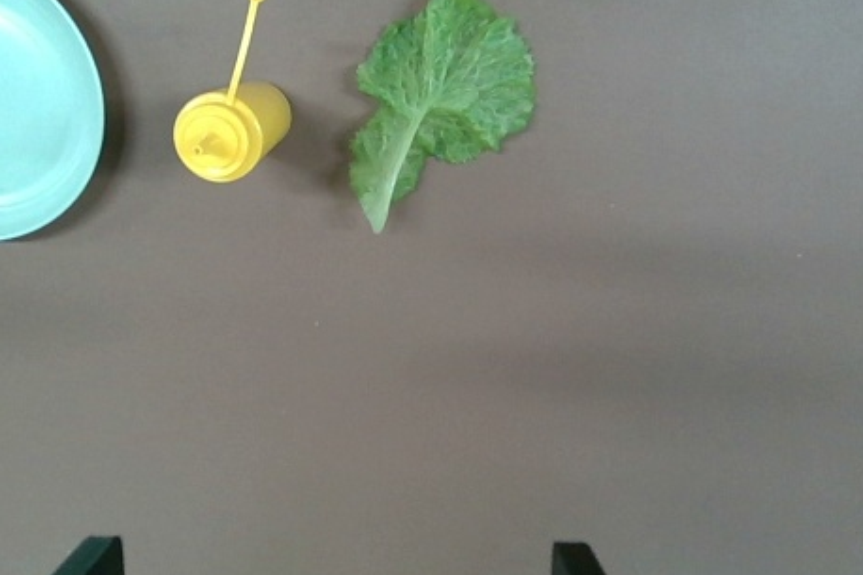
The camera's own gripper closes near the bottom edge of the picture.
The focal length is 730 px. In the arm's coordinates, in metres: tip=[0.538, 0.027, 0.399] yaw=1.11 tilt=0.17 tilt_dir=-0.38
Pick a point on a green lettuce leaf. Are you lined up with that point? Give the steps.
Green lettuce leaf: at (449, 72)
Spot straight below the gripper: (365, 220)
Offset right in the picture ≈ 0.060 m
Offset up in the picture ≈ 0.107 m
Picture right, in the arm's axes = (cos(yaw), sin(yaw)) = (cos(1.11), sin(1.11)) = (0.445, 0.896)
Picture up, in the arm's axes = (-sin(yaw), cos(yaw)) = (-0.896, 0.445)
Move = offset right × picture right + offset up × picture up = 0.060 × (0.445, 0.896) + 0.107 × (-0.896, 0.445) = (-0.069, 0.101) m
Target = tip + move = (0.538, 0.027) + (-0.069, 0.101) = (0.469, 0.128) m
Length of the move = √((-0.069)² + 0.101²) = 0.122 m
Lined up (within 0.02 m)? 0.122 ≥ 0.02, so no
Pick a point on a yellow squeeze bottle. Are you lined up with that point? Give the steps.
Yellow squeeze bottle: at (227, 129)
Spot straight below the gripper: (365, 220)
Offset right in the picture ≈ -0.068 m
Offset up in the picture ≈ 0.079 m
Picture right, in the arm's axes = (cos(yaw), sin(yaw)) = (cos(1.11), sin(1.11)) = (0.445, 0.896)
Picture up, in the arm's axes = (-sin(yaw), cos(yaw)) = (-0.896, 0.445)
Move = offset right × picture right + offset up × picture up = -0.068 × (0.445, 0.896) + 0.079 × (-0.896, 0.445) = (-0.101, -0.026) m
Target = tip + move = (0.538, 0.027) + (-0.101, -0.026) = (0.437, 0.001) m
Length of the move = √((-0.101)² + (-0.026)²) = 0.104 m
Lined up (within 0.02 m)? 0.104 ≥ 0.02, so no
